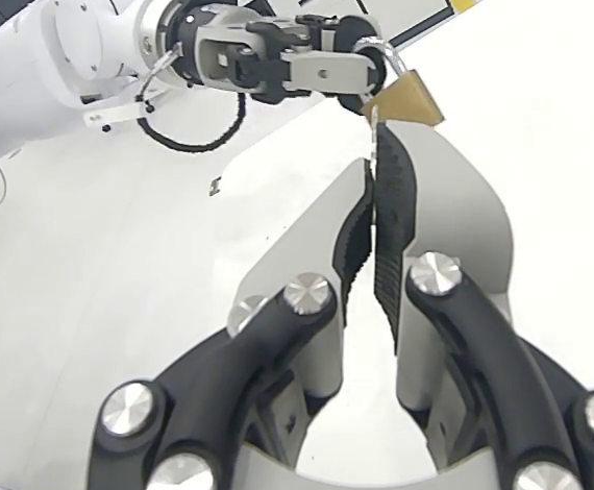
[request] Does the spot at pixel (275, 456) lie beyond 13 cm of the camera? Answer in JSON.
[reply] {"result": false}
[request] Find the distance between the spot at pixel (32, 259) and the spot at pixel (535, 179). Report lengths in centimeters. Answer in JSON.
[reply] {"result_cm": 332.7}
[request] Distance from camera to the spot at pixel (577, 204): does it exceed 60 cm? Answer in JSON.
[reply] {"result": false}
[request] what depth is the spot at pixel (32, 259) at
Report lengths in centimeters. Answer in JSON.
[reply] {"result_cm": 317.0}
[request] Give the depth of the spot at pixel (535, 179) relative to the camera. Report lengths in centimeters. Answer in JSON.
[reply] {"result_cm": 34.4}
